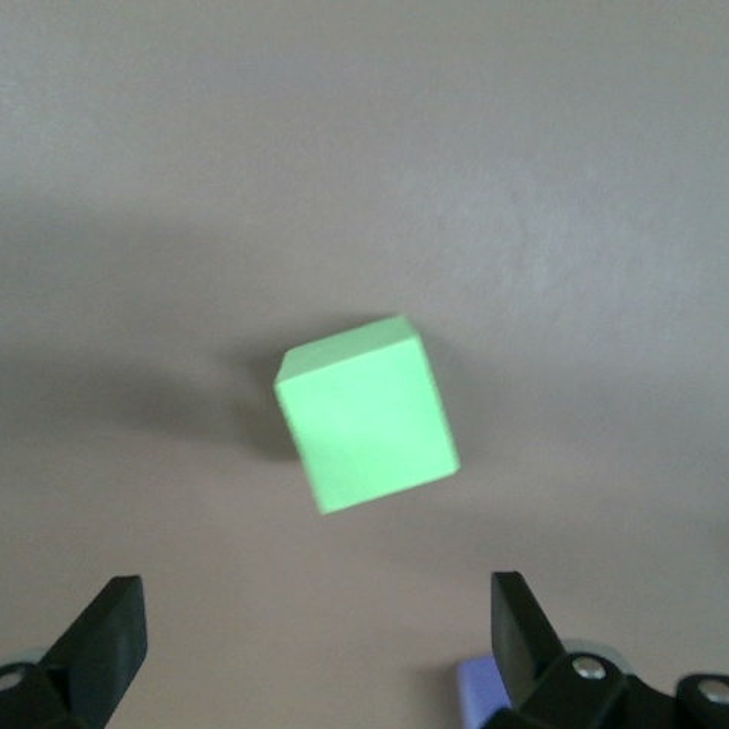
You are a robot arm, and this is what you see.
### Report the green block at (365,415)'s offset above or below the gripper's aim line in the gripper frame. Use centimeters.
Up: 3.3 centimeters

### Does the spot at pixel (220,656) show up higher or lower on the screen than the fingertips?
Lower

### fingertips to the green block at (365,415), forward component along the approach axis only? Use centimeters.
Around 7.1 centimeters

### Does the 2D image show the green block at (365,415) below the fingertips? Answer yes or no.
No

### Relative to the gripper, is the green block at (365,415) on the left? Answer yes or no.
No

